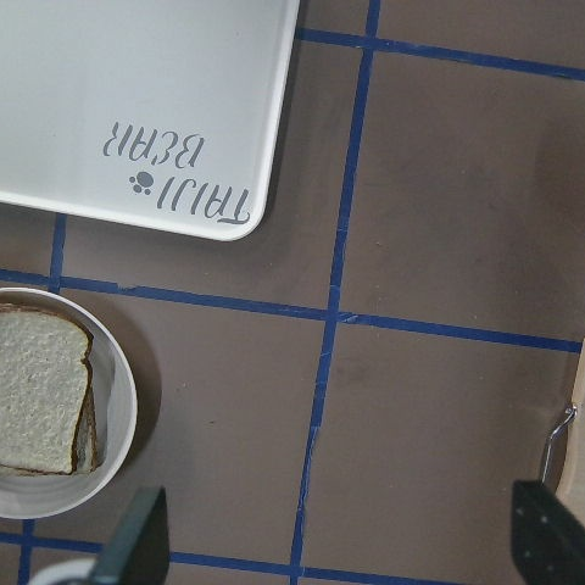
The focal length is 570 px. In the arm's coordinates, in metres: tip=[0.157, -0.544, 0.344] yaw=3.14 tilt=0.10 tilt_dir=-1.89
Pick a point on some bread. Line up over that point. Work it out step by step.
Bread: at (16, 407)
Where the gripper would land: (296, 352)
Offset right in the picture ≈ -0.233 m
Offset up in the picture ≈ -0.036 m
Picture right, in the arm's axes = (cos(yaw), sin(yaw)) = (cos(3.14), sin(3.14)) = (-1.000, 0.002)
Picture up, in the arm's axes = (-sin(yaw), cos(yaw)) = (-0.002, -1.000)
Move = offset right × picture right + offset up × picture up = -0.233 × (-1.000, 0.002) + (-0.036) × (-0.002, -1.000) = (0.233, 0.036) m
Target = tip + move = (0.157, -0.544) + (0.233, 0.036) = (0.390, -0.508) m
Distance to move = √(0.233² + 0.036²) = 0.236 m
Lined up already (within 0.02 m)? 0.236 ≥ 0.02, so no
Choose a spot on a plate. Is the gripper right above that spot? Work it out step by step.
Plate: at (51, 494)
Where the gripper would land: (296, 352)
Offset right in the picture ≈ -0.218 m
Offset up in the picture ≈ -0.119 m
Picture right, in the arm's axes = (cos(yaw), sin(yaw)) = (cos(3.14), sin(3.14)) = (-1.000, 0.002)
Picture up, in the arm's axes = (-sin(yaw), cos(yaw)) = (-0.002, -1.000)
Move = offset right × picture right + offset up × picture up = -0.218 × (-1.000, 0.002) + (-0.119) × (-0.002, -1.000) = (0.218, 0.119) m
Target = tip + move = (0.157, -0.544) + (0.218, 0.119) = (0.375, -0.425) m
Distance to move = √(0.218² + 0.119²) = 0.248 m
Lined up (within 0.02 m)? 0.248 ≥ 0.02, so no
